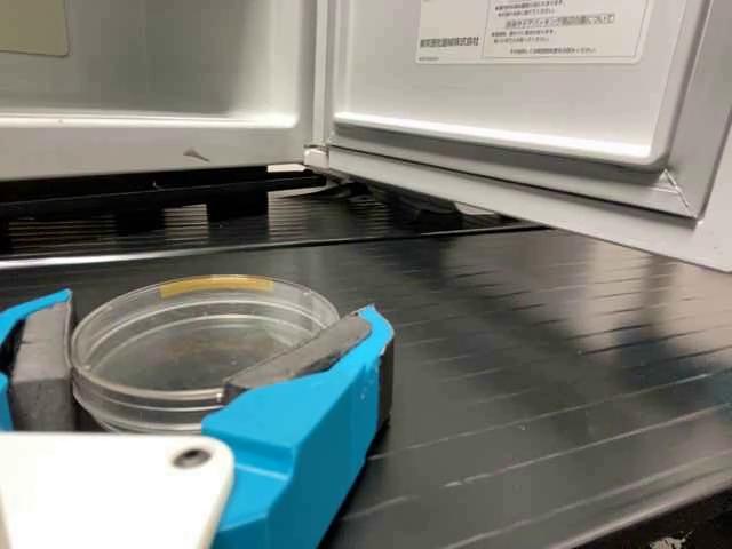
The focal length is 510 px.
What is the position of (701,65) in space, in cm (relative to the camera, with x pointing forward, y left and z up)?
(22.1, -14.6, 8.8)

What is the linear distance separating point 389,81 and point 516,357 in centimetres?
25.4

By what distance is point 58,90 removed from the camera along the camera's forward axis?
58.9 centimetres

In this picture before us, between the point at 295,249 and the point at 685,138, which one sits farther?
the point at 295,249

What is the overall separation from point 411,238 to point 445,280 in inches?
3.81

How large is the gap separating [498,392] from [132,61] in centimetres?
60.0

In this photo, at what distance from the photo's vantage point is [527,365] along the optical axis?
21.9 cm

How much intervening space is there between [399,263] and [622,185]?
0.139 meters

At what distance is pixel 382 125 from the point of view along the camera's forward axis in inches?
15.67

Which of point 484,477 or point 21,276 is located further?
point 21,276

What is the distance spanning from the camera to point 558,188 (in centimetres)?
28.7

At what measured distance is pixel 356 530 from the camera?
0.434ft

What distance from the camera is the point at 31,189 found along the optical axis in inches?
12.94

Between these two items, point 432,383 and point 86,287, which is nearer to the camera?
point 432,383

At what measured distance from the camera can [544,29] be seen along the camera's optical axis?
28.3 cm

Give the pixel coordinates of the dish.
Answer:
(196,332)

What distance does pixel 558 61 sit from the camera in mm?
280

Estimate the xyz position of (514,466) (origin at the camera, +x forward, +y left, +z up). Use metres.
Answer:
(0.159, -0.047, -0.060)
